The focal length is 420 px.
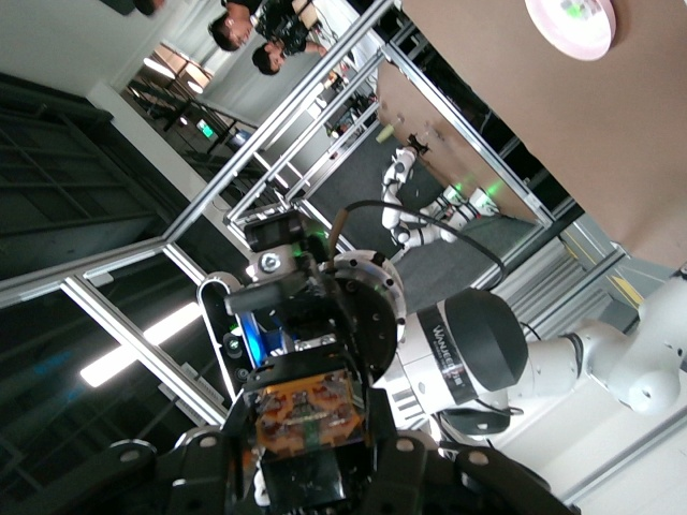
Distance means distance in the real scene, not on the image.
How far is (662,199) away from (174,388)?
49.63 inches

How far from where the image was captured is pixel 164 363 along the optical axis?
1.049 meters

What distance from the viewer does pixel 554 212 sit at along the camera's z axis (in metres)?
2.114

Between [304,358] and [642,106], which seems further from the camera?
[642,106]

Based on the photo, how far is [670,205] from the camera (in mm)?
944

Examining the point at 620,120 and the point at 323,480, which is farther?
the point at 620,120

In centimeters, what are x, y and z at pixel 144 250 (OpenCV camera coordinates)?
(-71.6, -3.1, 146.7)

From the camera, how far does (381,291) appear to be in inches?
10.75

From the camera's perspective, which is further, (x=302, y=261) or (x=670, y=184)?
(x=670, y=184)

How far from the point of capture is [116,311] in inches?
42.05

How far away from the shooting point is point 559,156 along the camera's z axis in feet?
4.095

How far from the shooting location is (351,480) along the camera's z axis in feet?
0.403

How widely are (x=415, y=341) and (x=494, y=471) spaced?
0.315 m

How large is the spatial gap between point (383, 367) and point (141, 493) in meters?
0.185

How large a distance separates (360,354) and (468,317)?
213 mm

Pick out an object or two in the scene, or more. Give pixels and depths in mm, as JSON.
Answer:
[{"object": "switch", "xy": [305, 413], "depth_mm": 126}]

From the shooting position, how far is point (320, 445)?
12.2cm

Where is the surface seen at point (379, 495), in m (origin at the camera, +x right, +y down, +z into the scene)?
(0.007, 0.051, 0.089)
